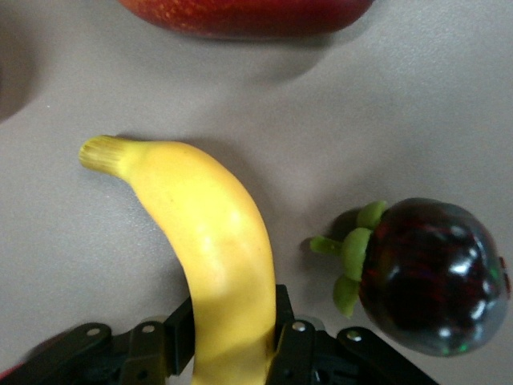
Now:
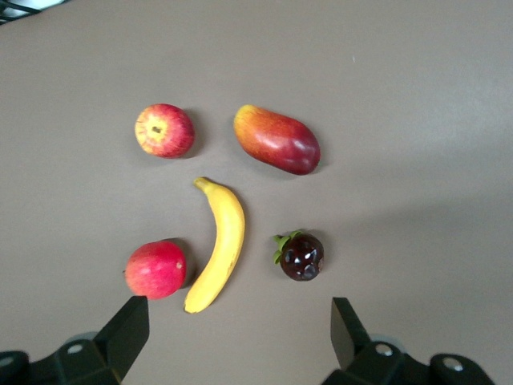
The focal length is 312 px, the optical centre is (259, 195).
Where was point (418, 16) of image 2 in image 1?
out of view
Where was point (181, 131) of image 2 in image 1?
out of view
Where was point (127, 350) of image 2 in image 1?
on the gripper
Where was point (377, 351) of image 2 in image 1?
on the gripper
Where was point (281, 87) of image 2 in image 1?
out of view
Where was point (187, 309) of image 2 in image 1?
out of view
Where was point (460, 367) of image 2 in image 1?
on the gripper
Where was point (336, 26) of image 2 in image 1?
out of view
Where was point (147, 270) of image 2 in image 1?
out of view
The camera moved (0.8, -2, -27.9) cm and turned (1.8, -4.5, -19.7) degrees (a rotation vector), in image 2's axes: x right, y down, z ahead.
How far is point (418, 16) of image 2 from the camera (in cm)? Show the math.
In image 1: out of view, so can't triangulate
Estimated depth ≈ 39.4 cm
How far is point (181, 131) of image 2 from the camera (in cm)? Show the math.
In image 1: out of view, so can't triangulate
Estimated depth ≈ 38.6 cm
